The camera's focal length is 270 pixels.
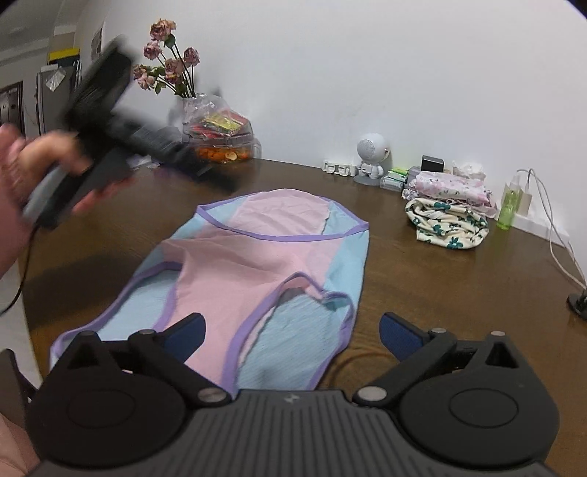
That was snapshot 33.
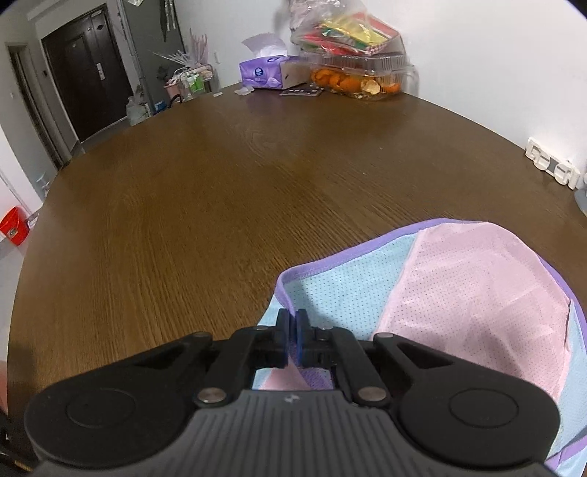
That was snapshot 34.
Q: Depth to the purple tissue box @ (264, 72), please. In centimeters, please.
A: The depth of the purple tissue box @ (264, 72) is 51.9 cm.
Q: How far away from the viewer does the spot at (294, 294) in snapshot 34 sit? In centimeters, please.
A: The estimated depth of the spot at (294, 294) in snapshot 34 from the camera is 19.8 cm.
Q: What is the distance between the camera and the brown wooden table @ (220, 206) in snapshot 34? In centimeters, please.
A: The camera sees the brown wooden table @ (220, 206) in snapshot 34 at a depth of 28.7 cm.
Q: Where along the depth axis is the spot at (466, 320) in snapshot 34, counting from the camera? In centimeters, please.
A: Measured from the camera, the spot at (466, 320) in snapshot 34 is 16.3 cm away.
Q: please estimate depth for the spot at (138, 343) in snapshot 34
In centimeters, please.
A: The distance between the camera and the spot at (138, 343) in snapshot 34 comes out to 18.9 cm.
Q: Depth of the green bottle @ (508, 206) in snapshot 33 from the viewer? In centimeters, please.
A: From where the picture was taken, the green bottle @ (508, 206) in snapshot 33 is about 44.9 cm away.
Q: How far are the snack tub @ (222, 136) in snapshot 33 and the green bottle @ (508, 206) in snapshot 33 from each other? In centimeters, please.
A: The direct distance between the snack tub @ (222, 136) in snapshot 33 and the green bottle @ (508, 206) in snapshot 33 works out to 82.9 cm.
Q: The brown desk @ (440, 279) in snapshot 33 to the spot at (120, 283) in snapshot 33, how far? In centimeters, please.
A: A straight line from the brown desk @ (440, 279) in snapshot 33 to the spot at (120, 283) in snapshot 33 would be 41.7 cm long.
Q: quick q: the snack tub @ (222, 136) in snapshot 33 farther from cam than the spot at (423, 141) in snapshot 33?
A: yep
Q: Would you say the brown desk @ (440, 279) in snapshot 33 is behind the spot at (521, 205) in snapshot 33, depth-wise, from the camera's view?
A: nope
